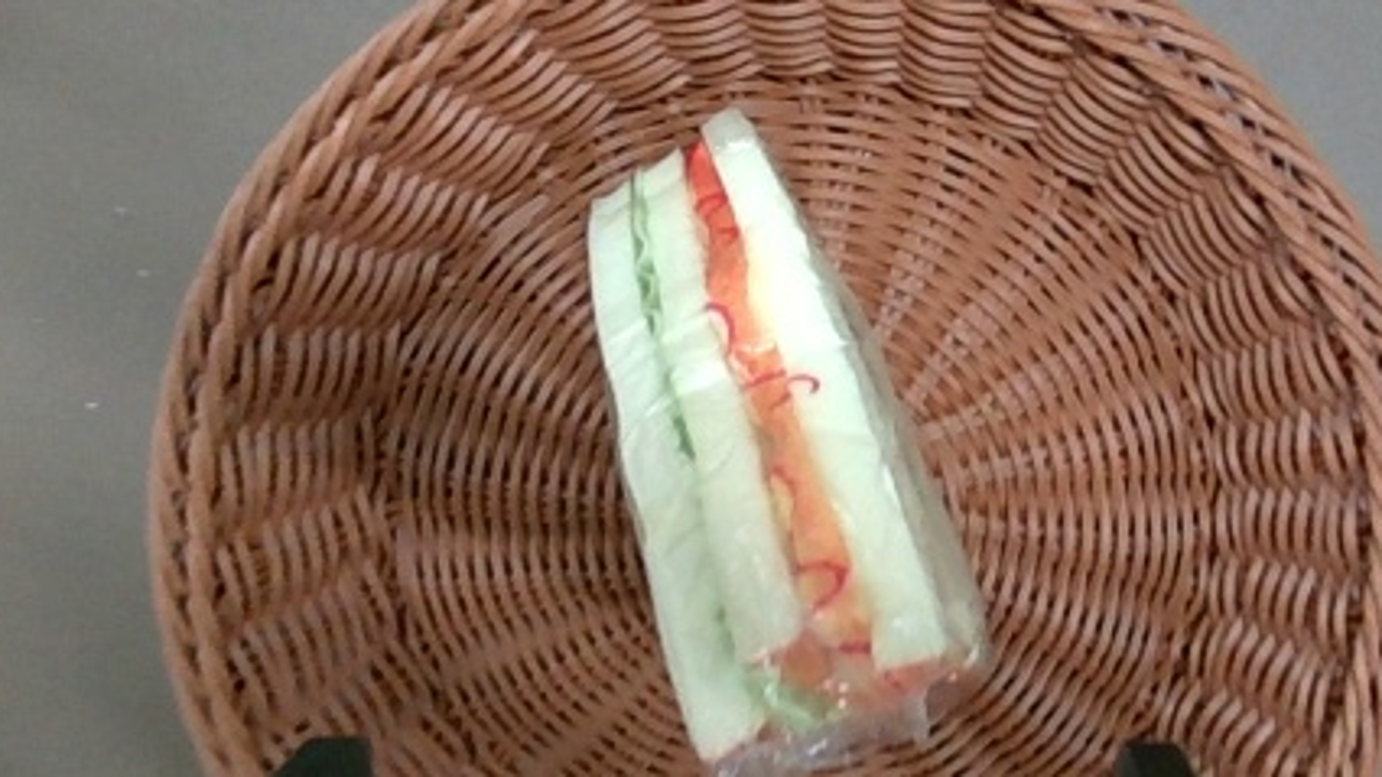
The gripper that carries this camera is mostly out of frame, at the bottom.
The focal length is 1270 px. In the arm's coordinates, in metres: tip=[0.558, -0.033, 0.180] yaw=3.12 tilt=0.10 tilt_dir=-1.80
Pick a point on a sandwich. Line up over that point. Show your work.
Sandwich: at (775, 456)
Going straight down, the gripper lands at: (768, 649)
Gap right in the image ≈ 0.000 m
Gap up in the image ≈ 0.029 m
Image right, in the arm's axes = (cos(yaw), sin(yaw)) = (cos(3.12), sin(3.12)) = (-1.000, 0.022)
Image up, in the arm's axes = (-sin(yaw), cos(yaw)) = (-0.022, -1.000)
Move = gap right * image right + gap up * image up = 0.000 * (-1.000, 0.022) + 0.029 * (-0.022, -1.000) = (-0.001, -0.029) m
Target = tip + move = (0.558, -0.033) + (-0.001, -0.029) = (0.557, -0.062) m
Distance to move = sqrt((-0.001)^2 + (-0.029)^2) = 0.029 m
Lined up before the move (within 0.02 m)? 0.029 >= 0.02, so no
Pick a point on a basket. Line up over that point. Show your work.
Basket: at (1165, 372)
Going straight down, the gripper lands at: (768, 649)
Gap right in the image ≈ 0.099 m
Gap up in the image ≈ 0.036 m
Image right, in the arm's axes = (cos(yaw), sin(yaw)) = (cos(3.12), sin(3.12)) = (-1.000, 0.022)
Image up, in the arm's axes = (-sin(yaw), cos(yaw)) = (-0.022, -1.000)
Move = gap right * image right + gap up * image up = 0.099 * (-1.000, 0.022) + 0.036 * (-0.022, -1.000) = (-0.100, -0.034) m
Target = tip + move = (0.558, -0.033) + (-0.100, -0.034) = (0.458, -0.067) m
Distance to move = sqrt((-0.100)^2 + (-0.034)^2) = 0.106 m
Lined up before the move (within 0.02 m)? 0.106 >= 0.02, so no
